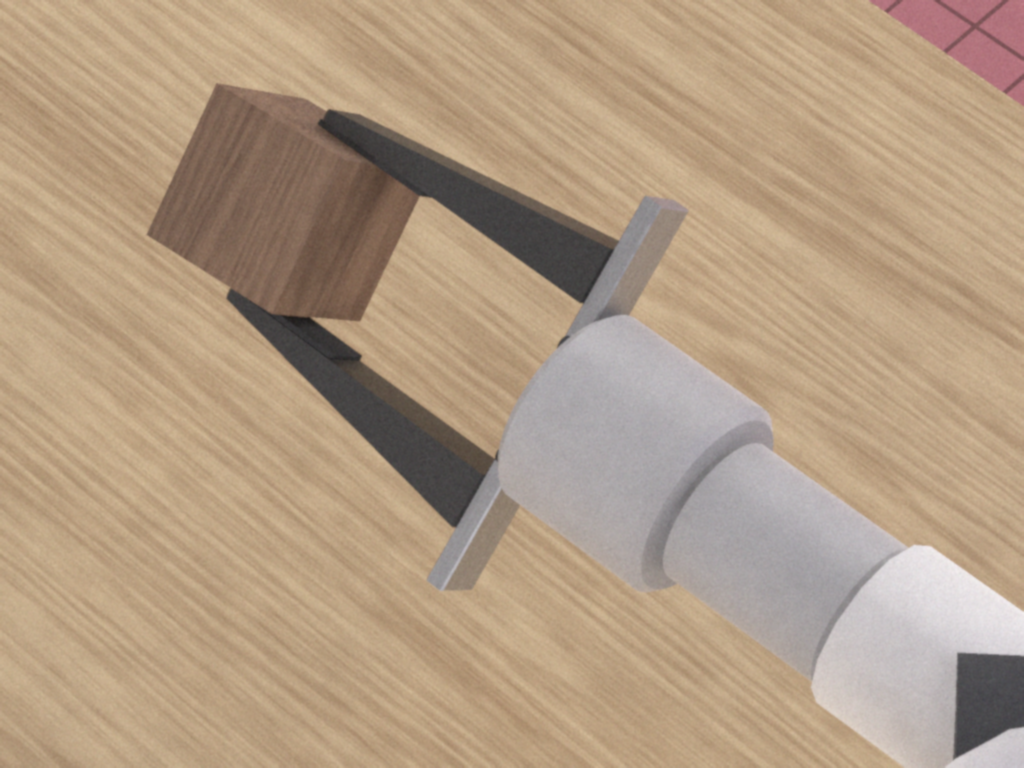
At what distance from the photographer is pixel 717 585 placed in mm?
1077

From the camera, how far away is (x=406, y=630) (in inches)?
46.88

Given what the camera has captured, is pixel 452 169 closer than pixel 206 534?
Yes

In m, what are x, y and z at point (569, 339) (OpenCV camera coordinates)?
(0.015, -0.012, 1.099)

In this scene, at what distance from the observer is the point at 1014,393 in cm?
123.2

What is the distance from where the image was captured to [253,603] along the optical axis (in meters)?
1.198

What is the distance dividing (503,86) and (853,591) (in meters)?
0.302

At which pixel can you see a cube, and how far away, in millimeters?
[282,207], 1137 millimeters

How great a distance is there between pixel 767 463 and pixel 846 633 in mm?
55

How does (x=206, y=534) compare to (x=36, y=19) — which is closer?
(x=206, y=534)

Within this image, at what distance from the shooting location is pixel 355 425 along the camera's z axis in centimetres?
114.0

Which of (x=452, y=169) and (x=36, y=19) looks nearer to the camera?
(x=452, y=169)

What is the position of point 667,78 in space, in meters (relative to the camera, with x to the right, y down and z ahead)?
(0.048, -0.095, 1.308)

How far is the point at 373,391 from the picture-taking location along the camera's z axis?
114.0cm

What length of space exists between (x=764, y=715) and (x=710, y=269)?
158mm

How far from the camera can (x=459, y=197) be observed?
1.127 m

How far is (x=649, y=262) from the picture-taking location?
111.2 centimetres
